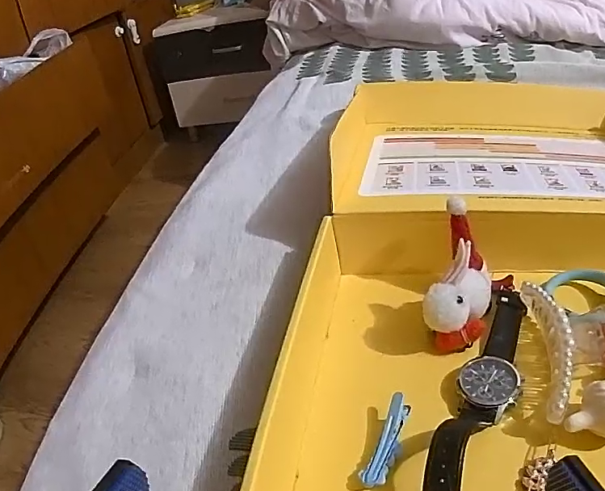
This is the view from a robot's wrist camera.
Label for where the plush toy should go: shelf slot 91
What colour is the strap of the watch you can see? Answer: Black
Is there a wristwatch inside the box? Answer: Yes, there is a wristwatch in the box.
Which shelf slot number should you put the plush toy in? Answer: The plush toy should go in shelf slot 91.
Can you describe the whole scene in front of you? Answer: I'm looking at a bed with a pale cover, and an open yellow box on it holds a watch, a small plush toy and some hair accessories. Wooden furniture and a small nightstand stand beside the bed.
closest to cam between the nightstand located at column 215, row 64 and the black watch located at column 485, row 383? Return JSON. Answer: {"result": "black watch"}
